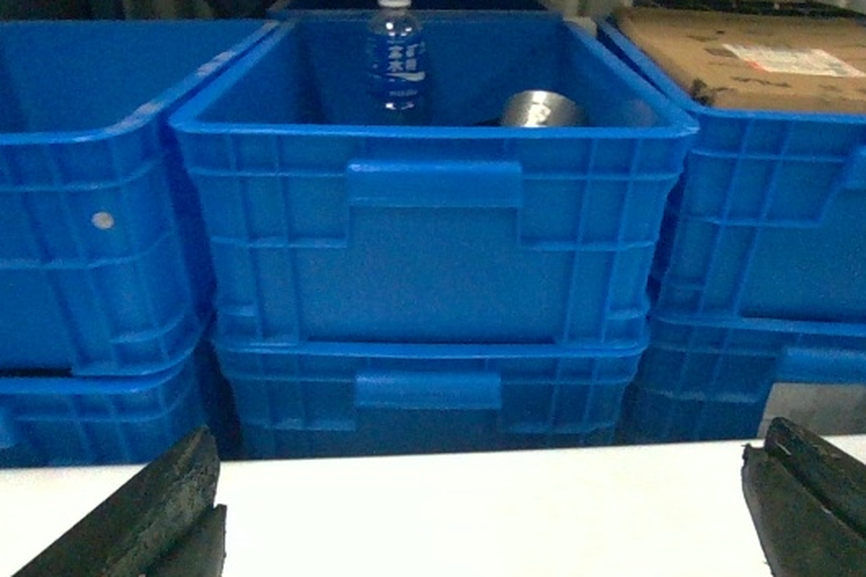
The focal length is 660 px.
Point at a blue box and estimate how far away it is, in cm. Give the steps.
Position in the image: (457, 230)
Endpoints: (194, 180), (674, 183)
Size in pixels = √((674 − 194)² + (183 − 180)²) = 480 px
Physical size ≈ 28.9 cm
Depth = focal length × physical size ÷ size in pixels = 660 × 28.9 ÷ 480 = 39.7 cm
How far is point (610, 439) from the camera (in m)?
0.512
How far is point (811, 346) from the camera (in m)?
0.491
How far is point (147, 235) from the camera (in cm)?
39.0
